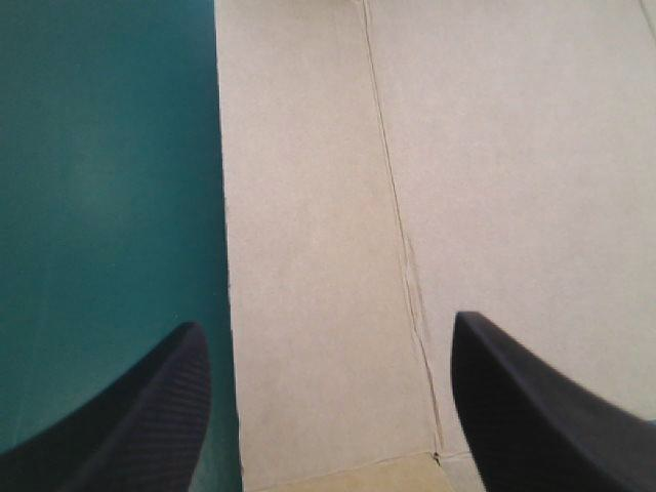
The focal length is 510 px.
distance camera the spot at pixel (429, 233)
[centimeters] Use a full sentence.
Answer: The range from the camera to the spot at pixel (429, 233) is 29.3 centimeters.
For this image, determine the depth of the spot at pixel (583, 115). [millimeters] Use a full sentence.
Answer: Along the camera's viewing axis, the spot at pixel (583, 115) is 312 millimeters out.
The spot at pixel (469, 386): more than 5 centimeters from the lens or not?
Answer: Yep.
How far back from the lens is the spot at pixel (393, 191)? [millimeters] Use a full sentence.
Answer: The depth of the spot at pixel (393, 191) is 304 millimeters.
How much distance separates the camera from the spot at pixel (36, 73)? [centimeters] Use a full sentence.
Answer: From the viewpoint of this photo, the spot at pixel (36, 73) is 35.1 centimeters away.
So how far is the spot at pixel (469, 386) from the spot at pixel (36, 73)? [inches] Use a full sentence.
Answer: The estimated distance from the spot at pixel (36, 73) to the spot at pixel (469, 386) is 14.2 inches.
